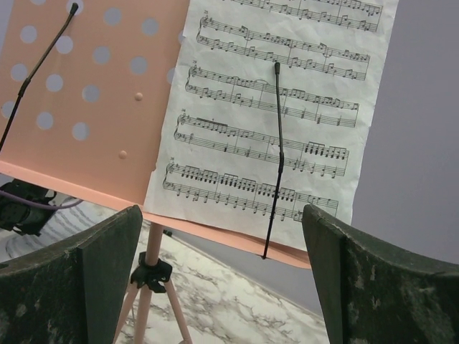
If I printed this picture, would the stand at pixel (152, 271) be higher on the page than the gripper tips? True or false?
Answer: False.
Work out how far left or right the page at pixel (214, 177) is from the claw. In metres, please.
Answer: Left: 0.012 metres.
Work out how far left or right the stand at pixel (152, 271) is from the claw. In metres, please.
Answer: Left: 0.112 metres.
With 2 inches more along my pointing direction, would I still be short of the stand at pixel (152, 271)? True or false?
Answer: True.
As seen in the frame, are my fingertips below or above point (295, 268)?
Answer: Above.
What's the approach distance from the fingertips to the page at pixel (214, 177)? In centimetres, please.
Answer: 10.9 centimetres.
